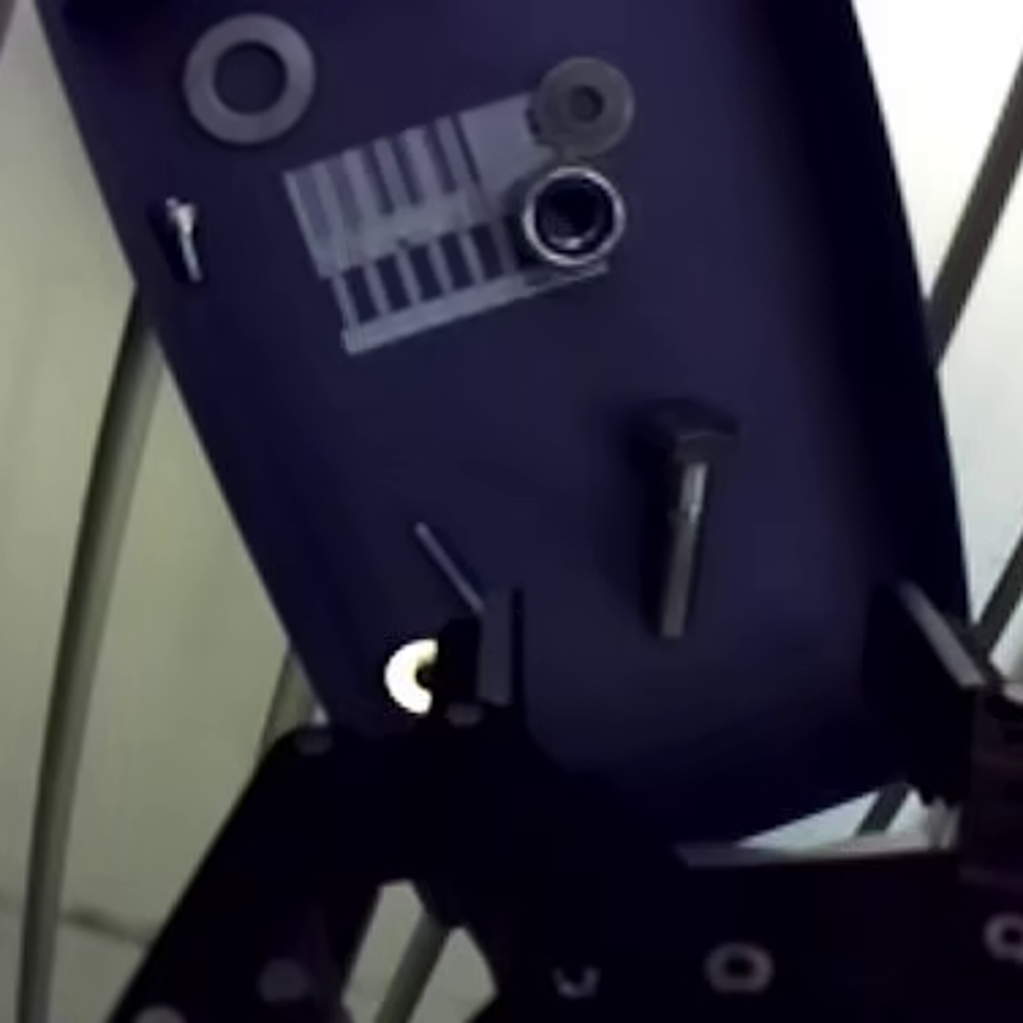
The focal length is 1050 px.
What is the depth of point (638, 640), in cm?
21.7
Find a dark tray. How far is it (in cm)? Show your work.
Pixel: (453, 428)
Opposite edges: (207, 451), (922, 321)
Apparent span = √((922 - 207)² + (451 - 321)²) = 727 px
Physical span ≈ 12.8 cm
Depth = focal length × physical span / apparent span = 1050 × 12.8 / 727 = 18.5 cm
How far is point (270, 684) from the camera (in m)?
0.221
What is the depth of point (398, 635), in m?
0.211
